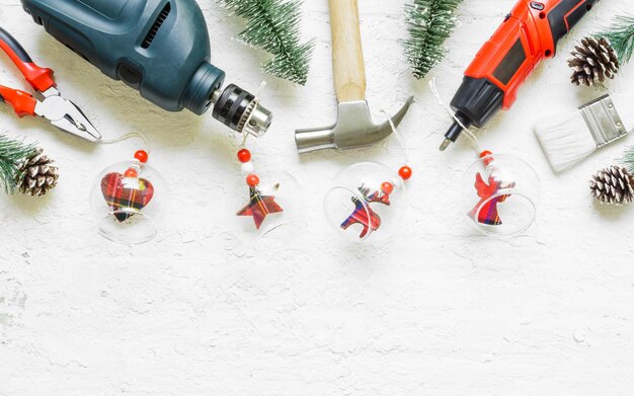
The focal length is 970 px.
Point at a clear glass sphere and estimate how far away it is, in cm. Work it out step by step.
Pixel: (365, 202)
Opposite edges: (330, 224), (400, 178)
Span in the image = √((400 − 330)² + (224 − 178)²) = 84 px
Real span ≈ 8.6 cm
Distance from the camera = focal length × real span ÷ span in the image = 970 × 8.6 ÷ 84 = 99.3 cm
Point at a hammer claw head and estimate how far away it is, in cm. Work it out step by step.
Pixel: (348, 129)
Opposite edges: (296, 143), (406, 112)
Span in the image = √((406 − 296)² + (143 − 112)²) = 114 px
Real span ≈ 11.9 cm
Distance from the camera = focal length × real span ÷ span in the image = 970 × 11.9 ÷ 114 = 101.3 cm
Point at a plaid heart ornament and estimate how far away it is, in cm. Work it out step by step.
Pixel: (126, 194)
Opposite edges: (101, 187), (151, 200)
Span in the image = √((151 − 101)² + (200 − 187)²) = 52 px
Real span ≈ 5.2 cm
Distance from the camera = focal length × real span ÷ span in the image = 970 × 5.2 ÷ 52 = 97.0 cm
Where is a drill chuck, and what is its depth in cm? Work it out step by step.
Pixel: (241, 110)
Opposite edges: (213, 94), (267, 128)
Span in the image = √((267 − 213)² + (128 − 94)²) = 64 px
Real span ≈ 6.5 cm
Distance from the camera = focal length × real span ÷ span in the image = 970 × 6.5 ÷ 64 = 98.5 cm
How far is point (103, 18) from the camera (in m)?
0.951
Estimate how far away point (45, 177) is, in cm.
99.5
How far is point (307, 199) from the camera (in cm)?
102.9
